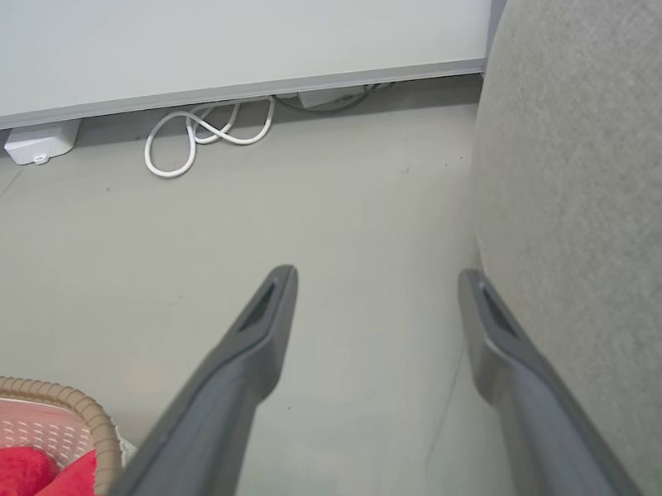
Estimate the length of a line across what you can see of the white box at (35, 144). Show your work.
Actual span ≈ 10.2 cm
Opposite edges: (5, 149), (75, 139)
Span in the image = √((75 − 5)² + (149 − 139)²) = 71 px
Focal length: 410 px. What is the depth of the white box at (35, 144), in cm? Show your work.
Depth = focal length × actual span ÷ span in the image = 410 × 10.2 ÷ 71 = 58.9 cm
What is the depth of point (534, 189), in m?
0.184
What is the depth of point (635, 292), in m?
0.114
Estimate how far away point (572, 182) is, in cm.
15.0
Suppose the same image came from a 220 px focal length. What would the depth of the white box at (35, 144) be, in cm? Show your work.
Depth = focal length × actual span ÷ span in the image = 220 × 10.2 ÷ 71 = 31.6 cm
